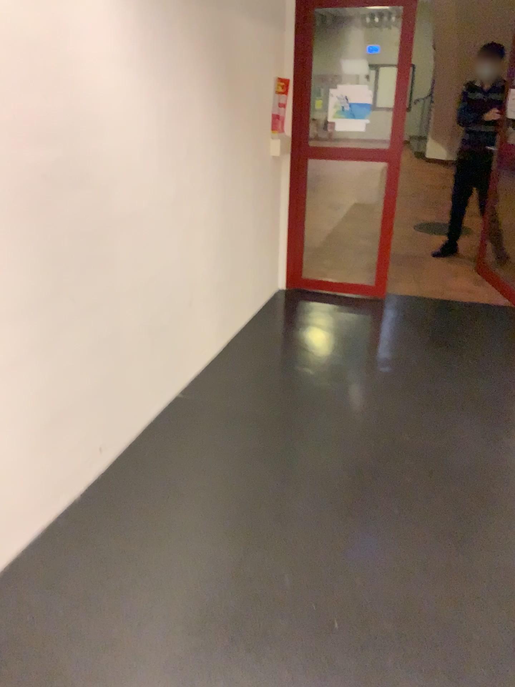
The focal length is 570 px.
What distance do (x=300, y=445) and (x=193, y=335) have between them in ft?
3.01

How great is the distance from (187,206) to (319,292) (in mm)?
1867

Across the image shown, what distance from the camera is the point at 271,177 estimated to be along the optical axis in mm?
4129

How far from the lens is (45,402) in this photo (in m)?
1.99

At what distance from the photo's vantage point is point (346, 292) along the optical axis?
4473 millimetres

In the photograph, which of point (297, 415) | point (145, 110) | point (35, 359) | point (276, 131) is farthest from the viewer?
point (276, 131)

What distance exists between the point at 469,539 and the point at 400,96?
2.99 metres

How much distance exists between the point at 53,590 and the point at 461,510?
4.95ft

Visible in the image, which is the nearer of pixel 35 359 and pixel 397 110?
pixel 35 359

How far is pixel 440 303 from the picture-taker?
14.3 ft

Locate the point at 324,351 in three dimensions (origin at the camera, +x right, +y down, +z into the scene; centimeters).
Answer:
(43, 10, 358)

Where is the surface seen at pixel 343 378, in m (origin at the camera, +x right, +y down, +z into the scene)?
(0.49, 0.24, 3.26)

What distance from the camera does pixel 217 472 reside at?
2.42m

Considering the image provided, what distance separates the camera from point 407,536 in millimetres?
2090

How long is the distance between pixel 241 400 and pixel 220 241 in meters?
0.95

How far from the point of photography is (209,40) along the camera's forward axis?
2.92 m

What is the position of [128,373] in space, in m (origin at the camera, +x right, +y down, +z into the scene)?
(-0.56, 0.16, 2.53)

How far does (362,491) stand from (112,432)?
3.54 ft

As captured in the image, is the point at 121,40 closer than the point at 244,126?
Yes

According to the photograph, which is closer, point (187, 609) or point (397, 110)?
point (187, 609)

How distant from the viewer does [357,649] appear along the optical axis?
1641mm

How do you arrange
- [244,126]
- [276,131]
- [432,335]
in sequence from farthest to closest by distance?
[276,131]
[432,335]
[244,126]

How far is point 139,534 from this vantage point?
2078mm
